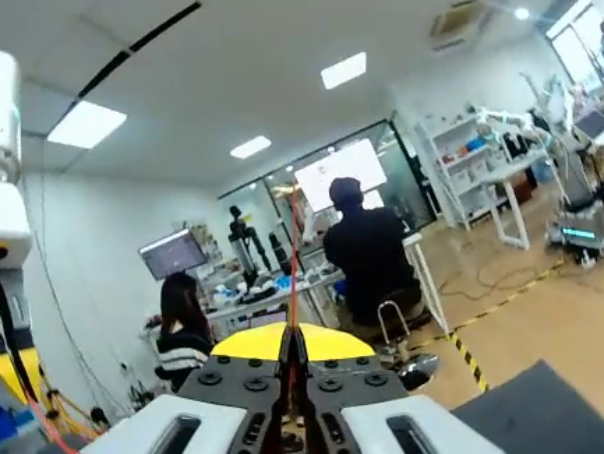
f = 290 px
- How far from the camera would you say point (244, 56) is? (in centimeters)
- About 226.3 centimeters
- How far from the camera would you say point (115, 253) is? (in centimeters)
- About 294.2 centimeters
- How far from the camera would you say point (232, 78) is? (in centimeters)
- About 253.2 centimeters
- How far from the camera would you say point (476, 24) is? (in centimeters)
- About 281.4 centimeters
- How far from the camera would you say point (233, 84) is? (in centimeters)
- About 264.8 centimeters
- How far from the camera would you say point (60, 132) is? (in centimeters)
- About 172.5 centimeters
